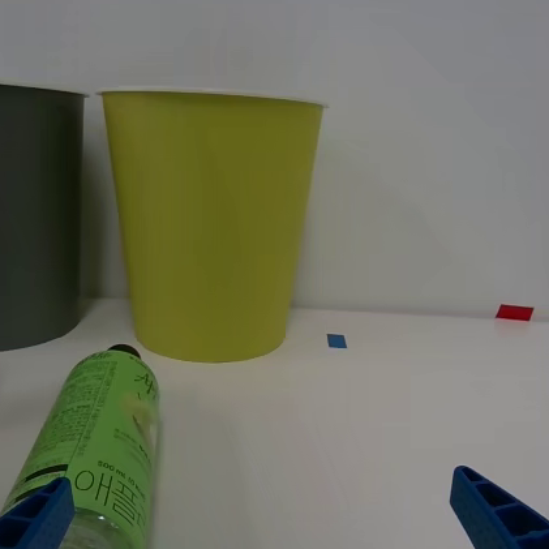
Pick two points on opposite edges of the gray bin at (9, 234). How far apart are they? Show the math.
Actual size ~ 22.9 cm
Edge pixels: (18, 86), (18, 348)
Size in the image = 348 - 86 = 262 px
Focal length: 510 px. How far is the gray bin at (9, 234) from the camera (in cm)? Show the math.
Distance = focal length * actual size / size in the image = 510 * 22.9 / 262 = 44.6 cm
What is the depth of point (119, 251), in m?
0.618
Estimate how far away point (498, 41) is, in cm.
53.1
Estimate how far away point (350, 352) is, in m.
0.522
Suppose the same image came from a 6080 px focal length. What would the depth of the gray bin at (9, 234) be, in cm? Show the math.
Distance = focal length * actual size / size in the image = 6080 * 22.9 / 262 = 531.4 cm
